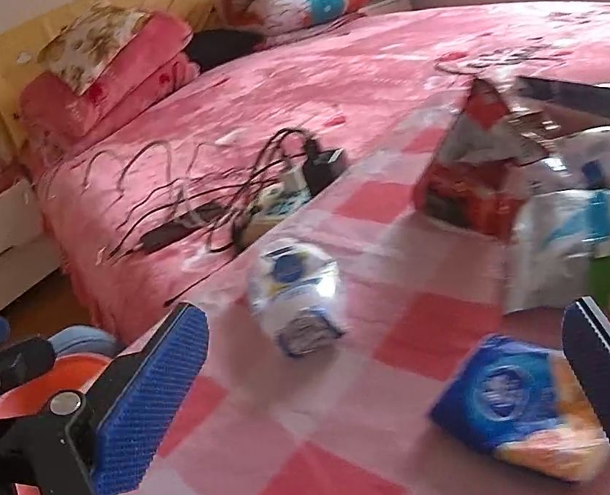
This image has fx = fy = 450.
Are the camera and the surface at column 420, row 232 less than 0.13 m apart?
No.

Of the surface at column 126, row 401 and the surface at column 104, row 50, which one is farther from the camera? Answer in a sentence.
I think the surface at column 104, row 50.

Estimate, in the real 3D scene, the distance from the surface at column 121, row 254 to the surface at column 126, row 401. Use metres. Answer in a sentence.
My estimate is 0.627 m.

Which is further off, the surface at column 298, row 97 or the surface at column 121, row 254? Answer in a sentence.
My answer is the surface at column 298, row 97.

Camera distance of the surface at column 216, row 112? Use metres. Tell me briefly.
Somewhere near 1.231 m.

